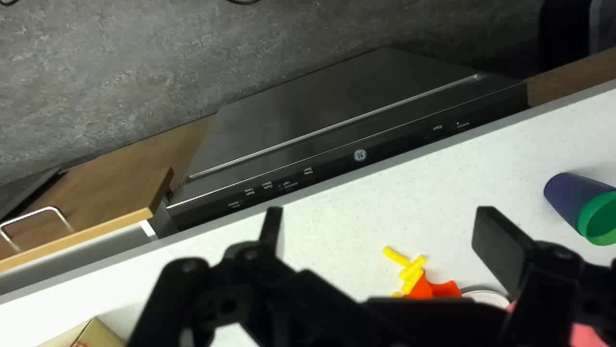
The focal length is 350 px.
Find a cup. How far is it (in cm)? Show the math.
Pixel: (577, 197)
Edge pixels: (575, 230), (592, 178)
Apparent size = √((592 - 575)² + (230 - 178)²) = 55 px
Physical size ≈ 8.4 cm
Depth = focal length × physical size / apparent size = 350 × 8.4 / 55 = 53.5 cm
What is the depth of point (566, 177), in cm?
55.3
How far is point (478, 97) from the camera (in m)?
0.57
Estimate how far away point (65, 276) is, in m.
0.53
